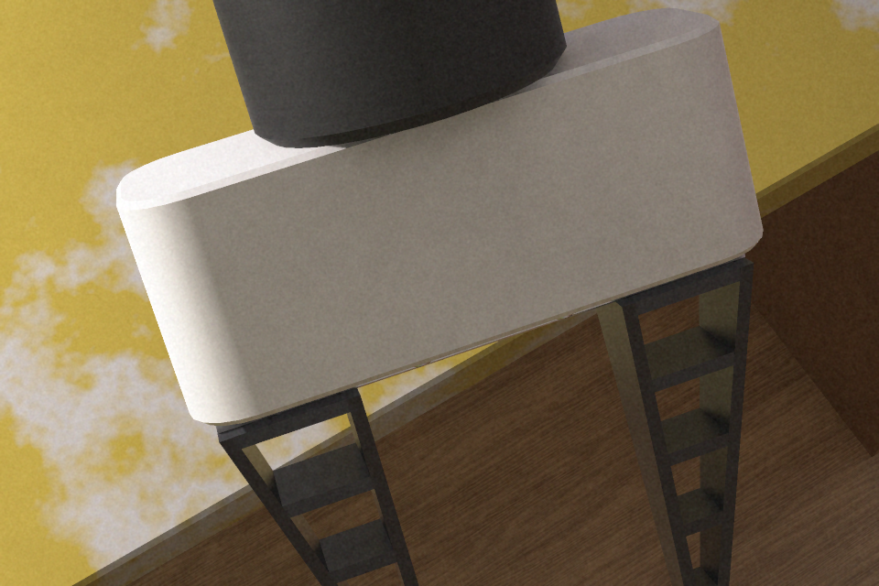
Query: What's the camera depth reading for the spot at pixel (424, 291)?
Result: 31.8 cm.
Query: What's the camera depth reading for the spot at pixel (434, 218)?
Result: 31.4 cm.
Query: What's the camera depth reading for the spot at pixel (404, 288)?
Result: 31.7 cm.
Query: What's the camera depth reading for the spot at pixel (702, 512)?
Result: 36.8 cm.
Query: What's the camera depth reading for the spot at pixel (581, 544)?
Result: 149.2 cm.
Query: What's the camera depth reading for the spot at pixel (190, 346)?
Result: 31.4 cm.
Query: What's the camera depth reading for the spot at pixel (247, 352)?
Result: 31.3 cm.
